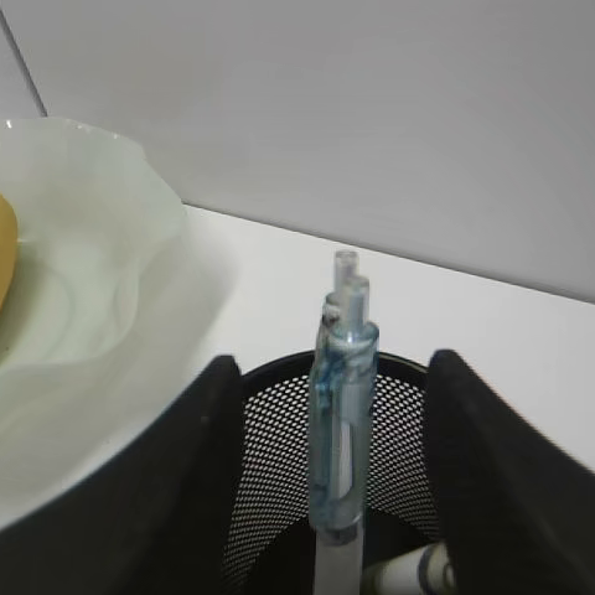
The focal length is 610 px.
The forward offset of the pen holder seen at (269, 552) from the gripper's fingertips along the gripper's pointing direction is 4 cm.
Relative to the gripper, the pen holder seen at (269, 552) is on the left.
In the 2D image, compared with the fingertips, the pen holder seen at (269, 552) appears lower.
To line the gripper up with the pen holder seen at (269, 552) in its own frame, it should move 2 cm left and 9 cm down.
